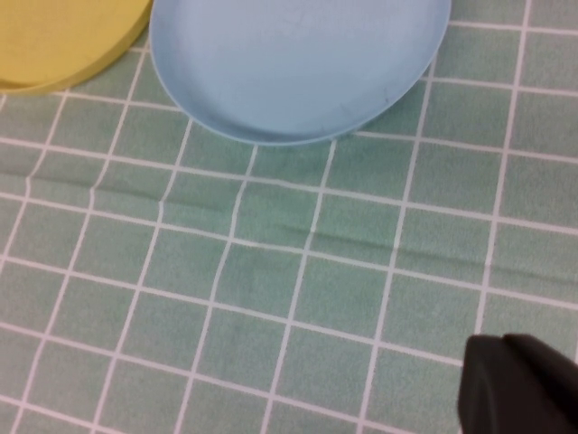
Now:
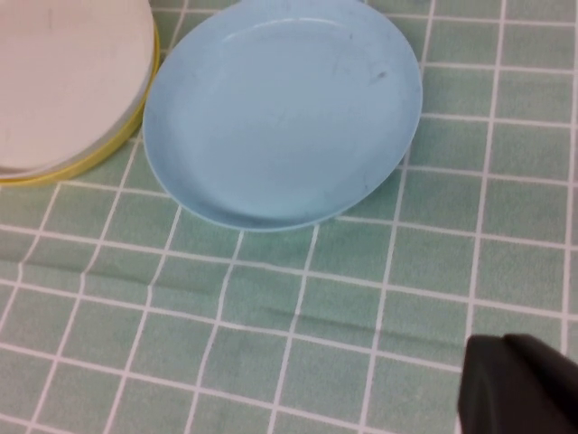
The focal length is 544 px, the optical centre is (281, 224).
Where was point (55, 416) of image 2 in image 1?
[68, 329]
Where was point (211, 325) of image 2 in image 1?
[224, 242]
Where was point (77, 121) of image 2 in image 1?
[81, 29]
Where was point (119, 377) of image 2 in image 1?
[132, 291]
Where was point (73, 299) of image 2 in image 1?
[83, 215]
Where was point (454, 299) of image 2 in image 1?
[477, 217]
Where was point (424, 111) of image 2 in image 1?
[452, 18]
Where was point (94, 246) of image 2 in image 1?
[102, 161]
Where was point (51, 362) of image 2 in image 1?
[62, 276]
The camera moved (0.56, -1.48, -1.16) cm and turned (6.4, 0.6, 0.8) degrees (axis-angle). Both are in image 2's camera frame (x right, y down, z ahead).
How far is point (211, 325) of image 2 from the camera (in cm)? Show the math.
In image 1: (224, 242)
Lens distortion: small
Without the rotation = (224, 242) rotated by (-6.4, -0.6, -0.8) degrees = (218, 304)
Disparity in y = 304 - 325 = -21 px
Pixels from centre = 304 - 224 = 80 px
Depth = (focal length * move down - pixels from centre * move ahead) / disparity = (544 * (-1.48) - 80 * (-1.16)) / (-21) = (-805.12 - (-92.8)) / (-21) = -712.32 / (-21) = 33.9 cm
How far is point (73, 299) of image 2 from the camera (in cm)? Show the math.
In image 1: (83, 215)
Lens distortion: small
Without the rotation = (83, 215) rotated by (-6.4, -0.6, -0.8) degrees = (76, 279)
Disparity in y = 279 - 299 = -20 px
Pixels from centre = 279 - 224 = 55 px
Depth = (focal length * move down - pixels from centre * move ahead) / disparity = (544 * (-1.48) - 55 * (-1.16)) / (-20) = (-805.12 - (-63.8)) / (-20) = -741.32 / (-20) = 37.1 cm
